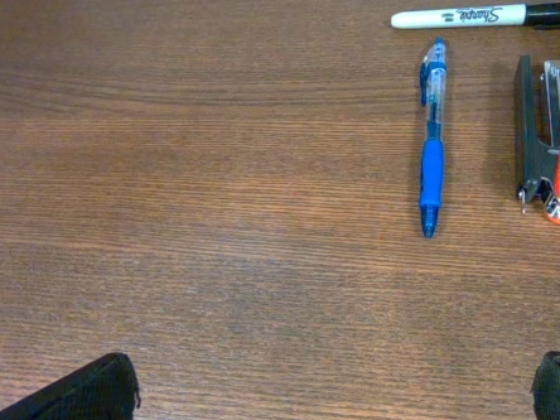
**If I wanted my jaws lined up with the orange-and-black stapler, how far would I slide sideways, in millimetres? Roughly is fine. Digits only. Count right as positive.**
+108

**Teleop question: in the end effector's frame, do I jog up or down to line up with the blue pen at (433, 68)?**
up

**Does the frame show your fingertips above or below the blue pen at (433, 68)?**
below

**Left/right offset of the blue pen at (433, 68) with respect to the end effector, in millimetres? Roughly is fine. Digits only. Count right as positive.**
+57

